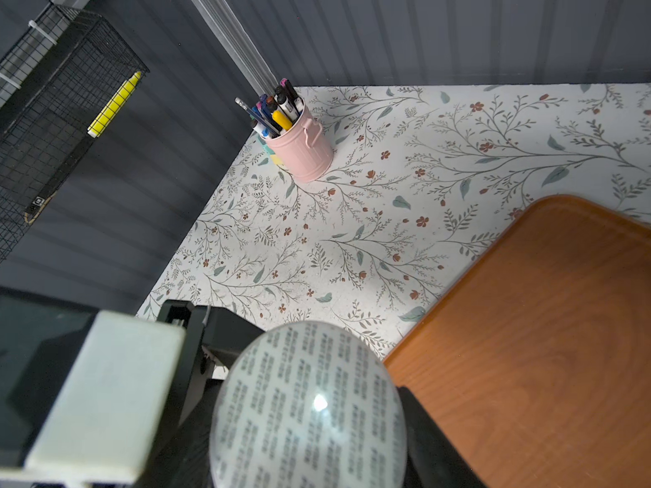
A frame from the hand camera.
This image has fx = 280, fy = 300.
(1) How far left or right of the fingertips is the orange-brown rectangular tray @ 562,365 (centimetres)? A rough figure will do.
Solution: right 24 centimetres
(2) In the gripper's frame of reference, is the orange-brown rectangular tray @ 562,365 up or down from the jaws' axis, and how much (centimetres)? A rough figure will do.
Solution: down 12 centimetres
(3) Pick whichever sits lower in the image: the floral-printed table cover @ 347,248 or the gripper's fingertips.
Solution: the gripper's fingertips
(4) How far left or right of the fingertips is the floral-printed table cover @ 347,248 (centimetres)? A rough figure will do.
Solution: right 5 centimetres
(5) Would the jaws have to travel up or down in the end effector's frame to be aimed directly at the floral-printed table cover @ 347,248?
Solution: down
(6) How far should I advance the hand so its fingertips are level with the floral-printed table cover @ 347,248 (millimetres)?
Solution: approximately 331 millimetres
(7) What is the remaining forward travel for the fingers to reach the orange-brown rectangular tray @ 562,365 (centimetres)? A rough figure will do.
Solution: approximately 13 centimetres
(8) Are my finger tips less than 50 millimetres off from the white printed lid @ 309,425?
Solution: yes
